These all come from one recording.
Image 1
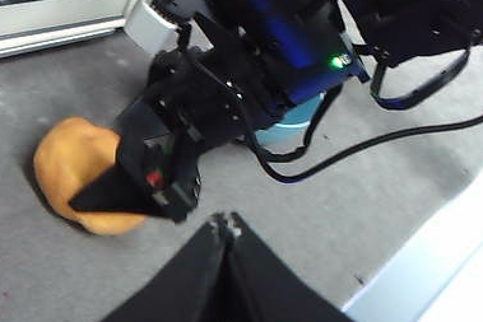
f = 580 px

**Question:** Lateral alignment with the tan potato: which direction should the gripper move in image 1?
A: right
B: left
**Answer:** B

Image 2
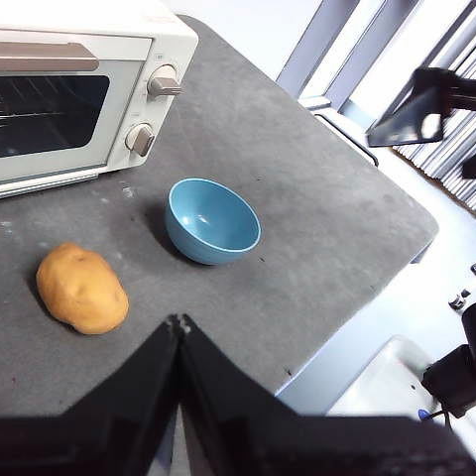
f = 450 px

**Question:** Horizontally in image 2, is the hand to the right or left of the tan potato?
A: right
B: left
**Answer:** A

